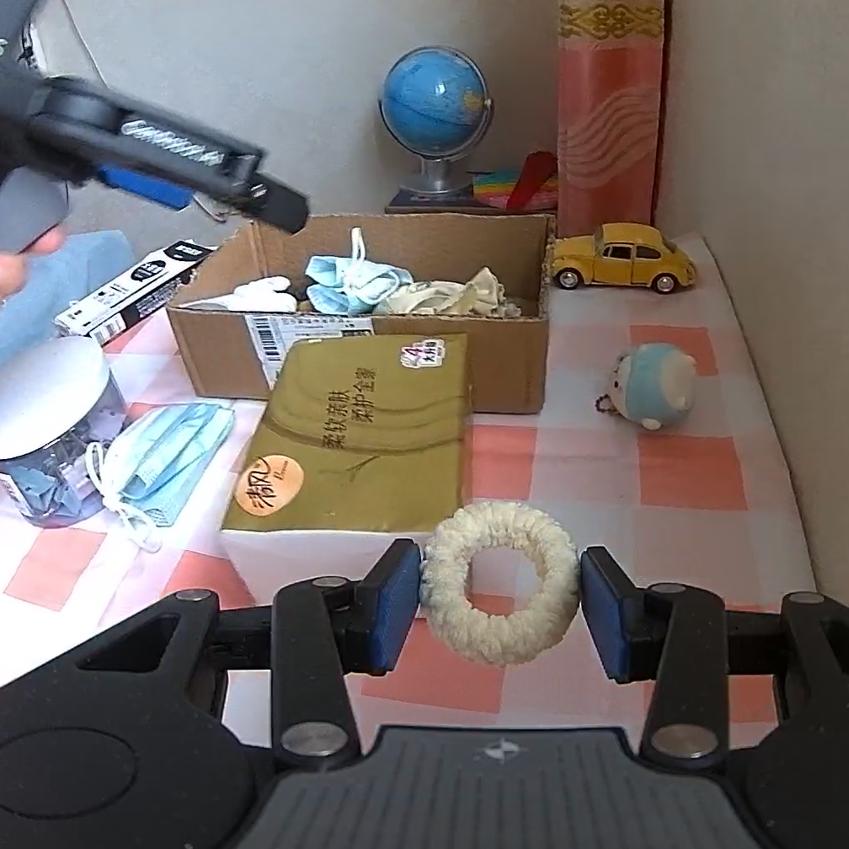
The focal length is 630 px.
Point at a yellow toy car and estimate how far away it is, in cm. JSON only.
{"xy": [623, 254], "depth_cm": 46.3}
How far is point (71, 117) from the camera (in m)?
0.152
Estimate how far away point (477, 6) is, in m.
1.066
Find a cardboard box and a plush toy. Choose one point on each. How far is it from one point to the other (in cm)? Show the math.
Cardboard box: pixel (230, 354), depth ~ 34.9 cm
Plush toy: pixel (651, 387), depth ~ 32.4 cm
Difference across the image ~ 24.1 cm
Depth difference = 34.9 - 32.4 = 2.5 cm
Distance = sqrt(difference across the image**2 + depth difference**2) = sqrt(24.1**2 + 2.5**2) = 24.2 cm
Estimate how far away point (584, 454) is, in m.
0.333
